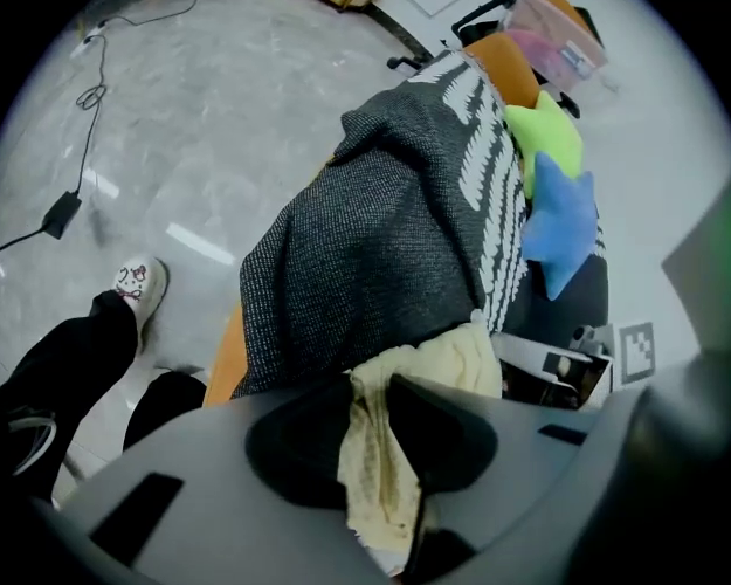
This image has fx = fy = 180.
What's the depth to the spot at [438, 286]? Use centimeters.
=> The camera is 14.4 centimeters from the spot at [438, 286].
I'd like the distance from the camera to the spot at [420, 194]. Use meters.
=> Depth: 0.143 meters.
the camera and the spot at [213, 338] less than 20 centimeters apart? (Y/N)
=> Y
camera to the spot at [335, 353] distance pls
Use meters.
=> It's about 0.112 meters away.
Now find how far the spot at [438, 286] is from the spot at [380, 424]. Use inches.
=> I get 4.5 inches.
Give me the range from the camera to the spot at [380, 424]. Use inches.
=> Estimated at 3.7 inches.
